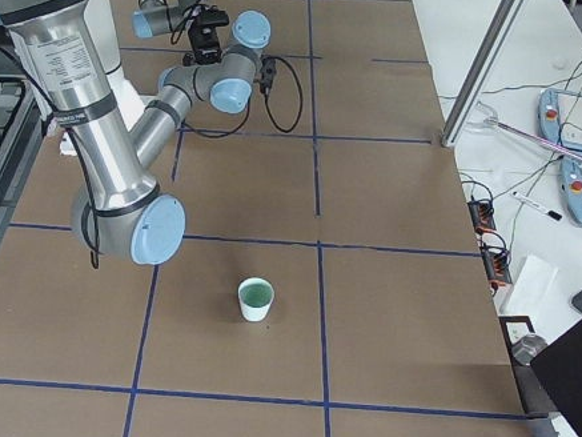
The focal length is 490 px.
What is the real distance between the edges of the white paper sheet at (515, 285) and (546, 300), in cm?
8.4
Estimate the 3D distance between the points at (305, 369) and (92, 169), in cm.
61.1
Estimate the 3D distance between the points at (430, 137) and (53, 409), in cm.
124.7
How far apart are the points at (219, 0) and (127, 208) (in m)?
1.478
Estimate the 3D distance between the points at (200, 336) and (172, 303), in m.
0.109
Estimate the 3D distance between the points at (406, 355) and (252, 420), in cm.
36.8
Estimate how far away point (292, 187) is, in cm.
135.1
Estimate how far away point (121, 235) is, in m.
0.786
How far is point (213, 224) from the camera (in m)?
1.274
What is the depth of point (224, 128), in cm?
148.5
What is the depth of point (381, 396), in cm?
101.6
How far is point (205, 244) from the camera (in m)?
1.239
